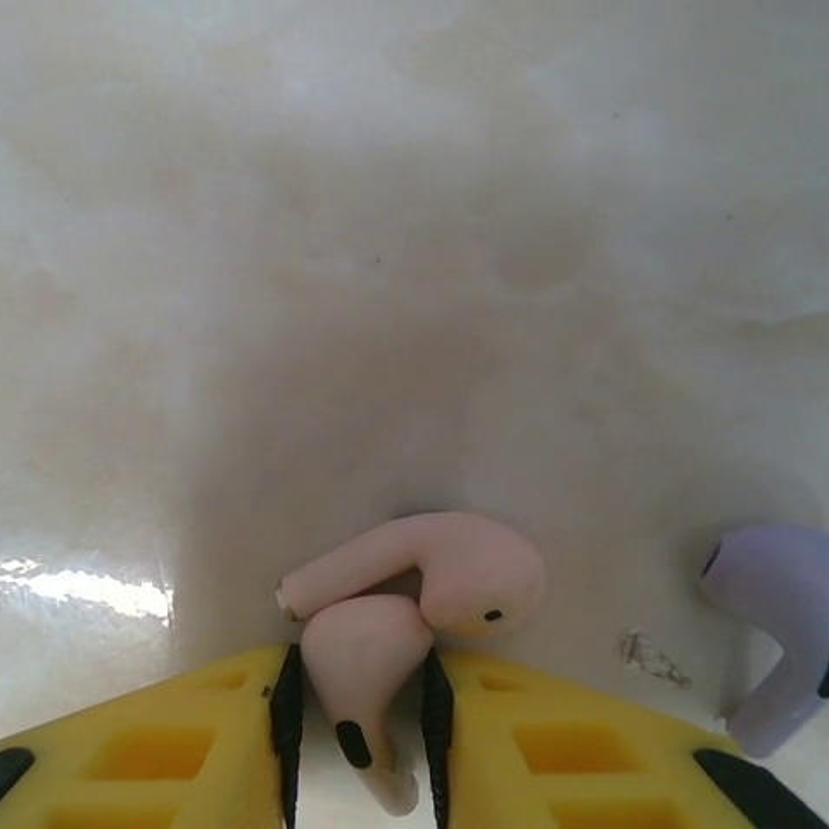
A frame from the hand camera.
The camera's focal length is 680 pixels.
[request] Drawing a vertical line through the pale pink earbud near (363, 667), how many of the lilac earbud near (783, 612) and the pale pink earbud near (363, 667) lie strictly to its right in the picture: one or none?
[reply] One.
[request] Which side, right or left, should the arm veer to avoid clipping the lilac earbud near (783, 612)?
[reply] Left.
